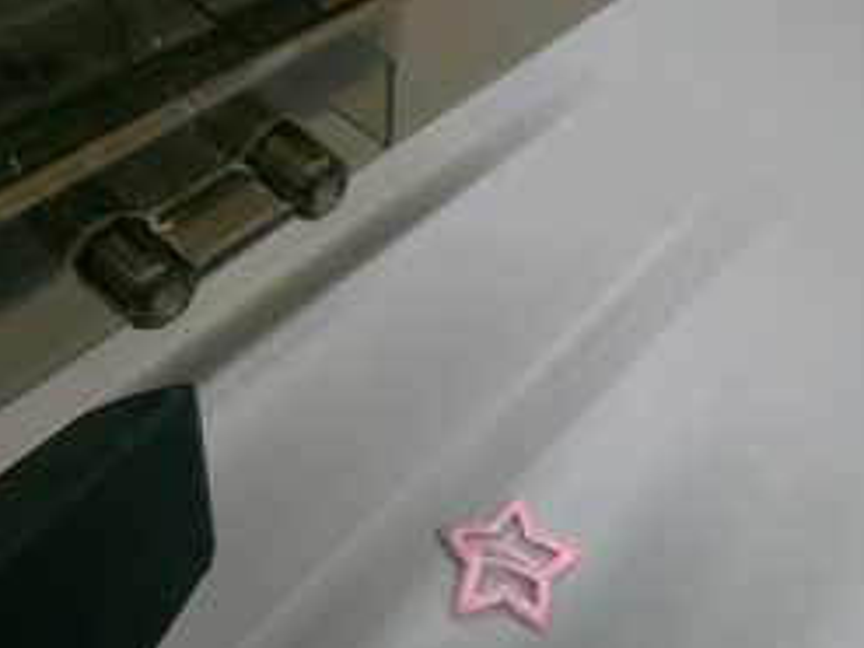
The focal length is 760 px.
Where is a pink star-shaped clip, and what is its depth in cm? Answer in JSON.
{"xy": [508, 565], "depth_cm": 15.8}
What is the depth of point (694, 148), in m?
0.239
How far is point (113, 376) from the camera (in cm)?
17.6
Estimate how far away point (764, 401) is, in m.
0.189
